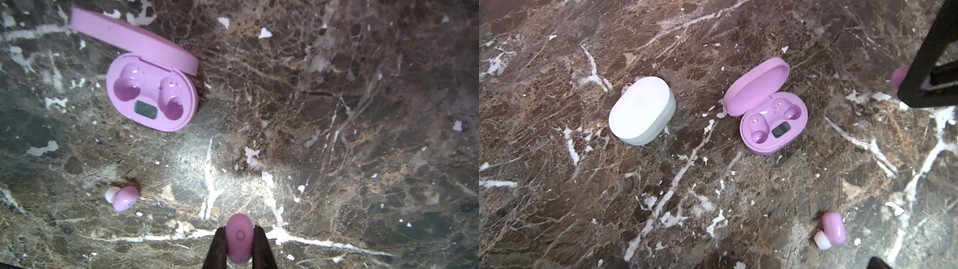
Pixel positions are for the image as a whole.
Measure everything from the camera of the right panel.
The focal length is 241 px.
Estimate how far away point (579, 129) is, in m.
0.231
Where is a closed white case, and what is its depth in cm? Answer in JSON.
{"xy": [643, 110], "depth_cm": 20.3}
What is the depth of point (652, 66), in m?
0.249
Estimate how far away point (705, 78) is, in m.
0.240
